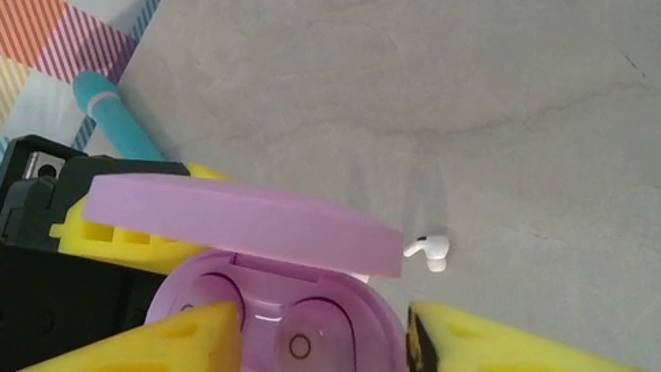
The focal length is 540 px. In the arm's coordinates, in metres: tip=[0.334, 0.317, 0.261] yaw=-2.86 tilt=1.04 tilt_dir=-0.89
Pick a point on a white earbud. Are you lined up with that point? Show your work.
White earbud: at (436, 244)
Spot straight below the gripper: (327, 329)
Offset right in the picture ≈ -0.067 m (measured in the arm's xy plane; from this camera angle, the point appears right of the landing spot)
Offset up in the picture ≈ 0.073 m
Picture right, in the arm's axes = (cos(yaw), sin(yaw)) = (cos(-2.86), sin(-2.86)) = (-0.961, -0.278)
Picture up, in the arm's axes = (-sin(yaw), cos(yaw)) = (0.278, -0.961)
Move = offset right · picture right + offset up · picture up = -0.067 · (-0.961, -0.278) + 0.073 · (0.278, -0.961) = (0.085, -0.052) m
New position = tip + move = (0.334, 0.317) + (0.085, -0.052) = (0.419, 0.265) m
Distance to move = √(0.085² + (-0.052)²) = 0.100 m
Lined up (within 0.02 m)? 0.100 ≥ 0.02, so no
